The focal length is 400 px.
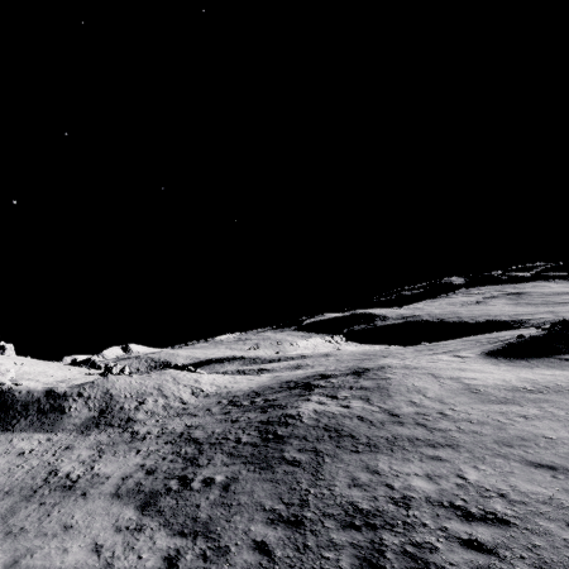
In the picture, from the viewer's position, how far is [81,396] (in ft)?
96.3

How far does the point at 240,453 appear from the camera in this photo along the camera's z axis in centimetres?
1411

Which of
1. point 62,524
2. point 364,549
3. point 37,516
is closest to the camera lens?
point 364,549

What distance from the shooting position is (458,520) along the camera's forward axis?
8.22 m

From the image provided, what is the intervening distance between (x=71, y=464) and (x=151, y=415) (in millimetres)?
7926

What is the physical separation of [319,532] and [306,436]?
5.94 m

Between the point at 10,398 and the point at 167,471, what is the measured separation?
2388 cm

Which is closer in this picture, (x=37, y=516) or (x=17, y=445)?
(x=37, y=516)

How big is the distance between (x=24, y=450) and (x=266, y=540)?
19.5m

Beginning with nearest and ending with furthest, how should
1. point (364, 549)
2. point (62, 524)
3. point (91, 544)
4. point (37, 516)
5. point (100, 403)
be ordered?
point (364, 549)
point (91, 544)
point (62, 524)
point (37, 516)
point (100, 403)

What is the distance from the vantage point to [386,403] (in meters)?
17.2

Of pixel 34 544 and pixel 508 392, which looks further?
pixel 508 392

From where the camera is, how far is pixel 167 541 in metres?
8.80

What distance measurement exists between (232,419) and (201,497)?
893cm

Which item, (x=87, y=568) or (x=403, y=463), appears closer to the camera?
(x=87, y=568)

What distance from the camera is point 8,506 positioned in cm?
1291

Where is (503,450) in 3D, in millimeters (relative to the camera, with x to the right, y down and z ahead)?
(6005, 4715, 11396)

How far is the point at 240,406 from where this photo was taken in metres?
22.8

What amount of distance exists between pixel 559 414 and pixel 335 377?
12.0 meters

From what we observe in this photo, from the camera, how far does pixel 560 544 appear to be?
23.5 ft

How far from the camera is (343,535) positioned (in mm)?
8113

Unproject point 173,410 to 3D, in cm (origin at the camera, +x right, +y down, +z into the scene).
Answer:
(-760, 878, 2631)

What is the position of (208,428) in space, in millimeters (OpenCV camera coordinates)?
(-3825, 7229, 19115)
